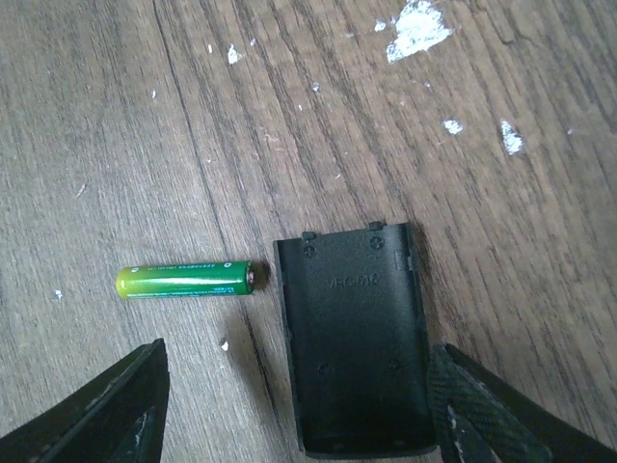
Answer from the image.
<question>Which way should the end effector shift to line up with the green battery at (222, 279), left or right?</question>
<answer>Left</answer>
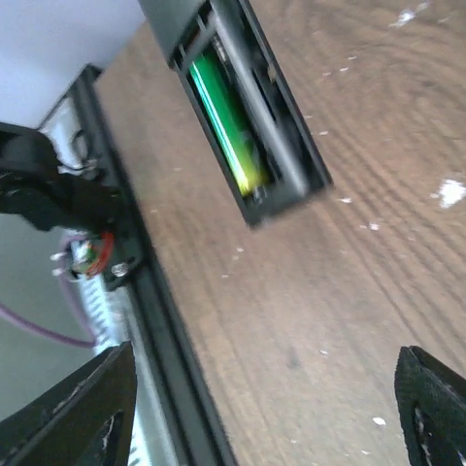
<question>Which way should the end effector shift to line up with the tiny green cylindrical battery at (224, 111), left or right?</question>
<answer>Left</answer>
